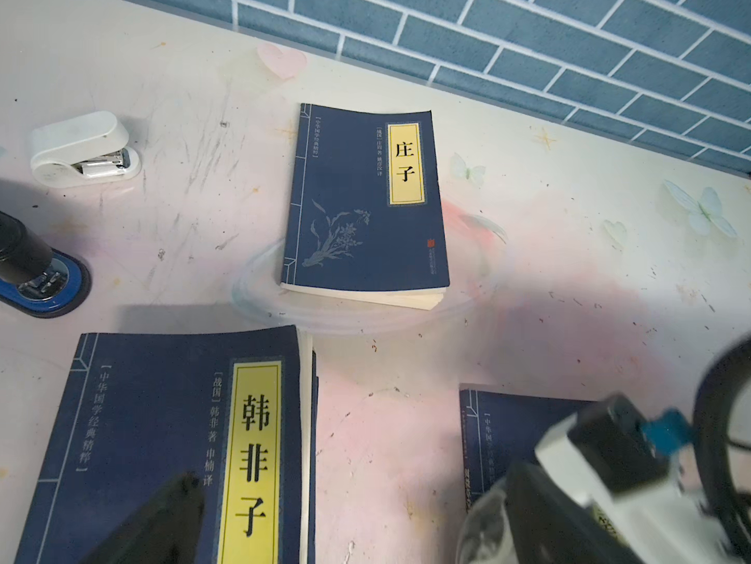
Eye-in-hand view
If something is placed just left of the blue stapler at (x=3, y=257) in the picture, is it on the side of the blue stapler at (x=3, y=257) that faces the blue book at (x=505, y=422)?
no
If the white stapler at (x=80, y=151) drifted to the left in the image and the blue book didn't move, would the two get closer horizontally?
no
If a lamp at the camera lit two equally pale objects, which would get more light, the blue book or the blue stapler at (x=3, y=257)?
the blue stapler
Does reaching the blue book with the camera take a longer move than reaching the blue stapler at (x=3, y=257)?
yes
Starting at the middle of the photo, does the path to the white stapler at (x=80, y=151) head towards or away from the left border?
towards
